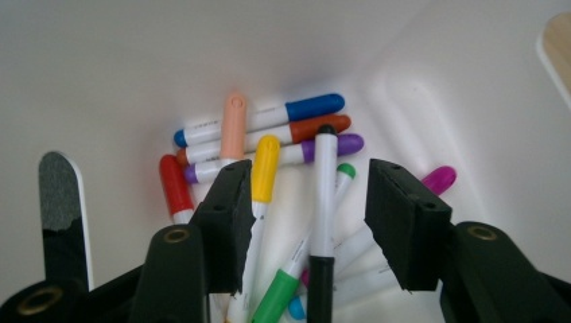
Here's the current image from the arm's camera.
Which of the black-capped white marker at 323,195 and the point at 325,81 is at the front, depth-wise? Don't guess: give 'unknown' if it isn't shown.
black-capped white marker at 323,195
Report the point-to-point distance between the point at 326,283 and the point at 146,176. Report lengths in metres. Digits only.
0.138
